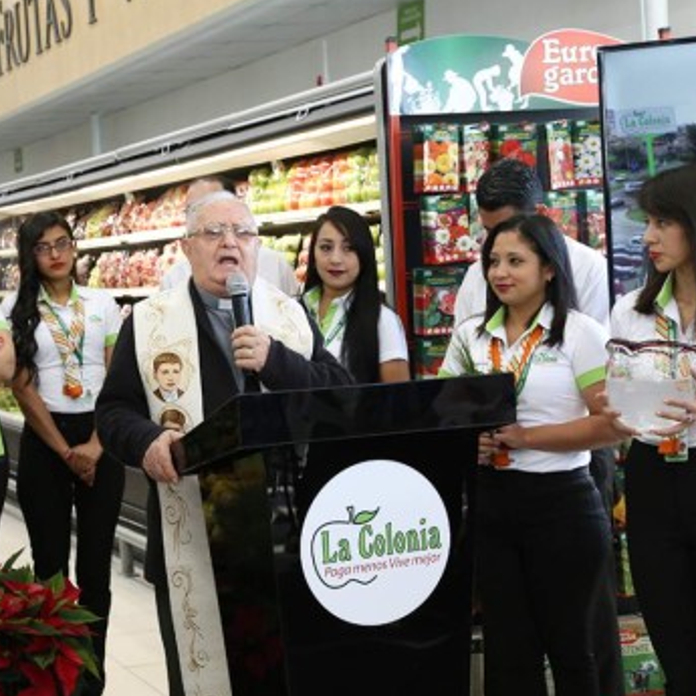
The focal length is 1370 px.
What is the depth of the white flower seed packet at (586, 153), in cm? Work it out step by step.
Endpoints: (585, 120), (590, 186)
Actual span ≈ 22.7 cm
Span in the image = √((590 − 585)² + (186 − 120)²) = 66 px
Depth = focal length × actual span ÷ span in the image = 1370 × 22.7 ÷ 66 = 471.2 cm
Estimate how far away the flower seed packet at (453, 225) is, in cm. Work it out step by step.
Endpoints: (449, 195), (449, 263)
Actual span ≈ 22.9 cm
Span in the image = 263 − 195 = 68 px
Depth = focal length × actual span ÷ span in the image = 1370 × 22.9 ÷ 68 = 461.4 cm
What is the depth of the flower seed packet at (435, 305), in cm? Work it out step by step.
Endpoints: (437, 266), (437, 336)
Actual span ≈ 23.4 cm
Span in the image = 336 − 266 = 70 px
Depth = focal length × actual span ÷ span in the image = 1370 × 23.4 ÷ 70 = 458.0 cm
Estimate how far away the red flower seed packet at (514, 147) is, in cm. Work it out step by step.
Endpoints: (532, 123), (533, 168)
Actual span ≈ 15.3 cm
Span in the image = √((533 − 532)² + (168 − 123)²) = 45 px
Depth = focal length × actual span ÷ span in the image = 1370 × 15.3 ÷ 45 = 465.8 cm
